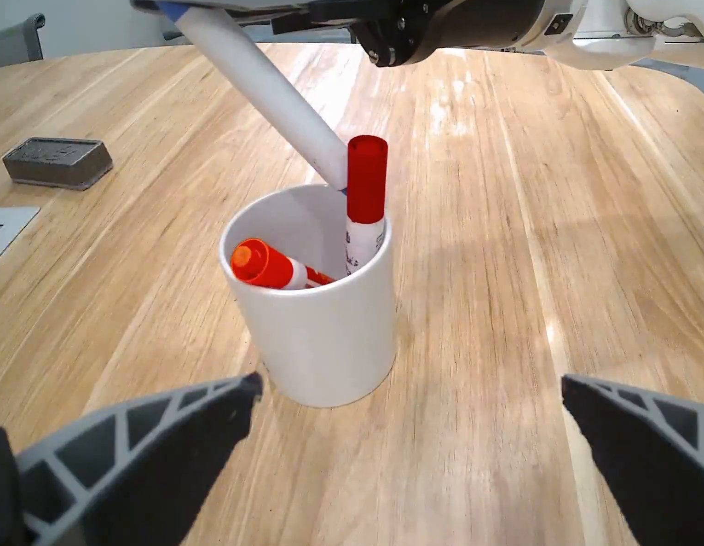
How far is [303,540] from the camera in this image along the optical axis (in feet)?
0.680

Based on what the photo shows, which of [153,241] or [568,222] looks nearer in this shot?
[568,222]

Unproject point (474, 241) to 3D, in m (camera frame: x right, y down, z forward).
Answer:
(0.095, -0.025, 0.345)

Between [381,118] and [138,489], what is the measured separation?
498mm

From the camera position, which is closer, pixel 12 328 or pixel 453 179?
pixel 12 328

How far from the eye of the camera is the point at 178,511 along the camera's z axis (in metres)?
0.080

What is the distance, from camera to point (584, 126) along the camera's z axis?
18.51 inches

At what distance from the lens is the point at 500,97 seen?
536 mm

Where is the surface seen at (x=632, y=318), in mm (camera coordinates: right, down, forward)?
(188, 32, 276)

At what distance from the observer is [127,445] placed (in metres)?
0.077

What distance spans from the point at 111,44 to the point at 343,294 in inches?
83.47

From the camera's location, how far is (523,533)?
0.196 meters

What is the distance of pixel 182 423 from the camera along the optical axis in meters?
0.083

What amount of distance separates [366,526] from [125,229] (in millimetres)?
322

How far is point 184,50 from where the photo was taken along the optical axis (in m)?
0.774

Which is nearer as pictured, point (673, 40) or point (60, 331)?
point (673, 40)

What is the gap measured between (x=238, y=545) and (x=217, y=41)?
219 mm
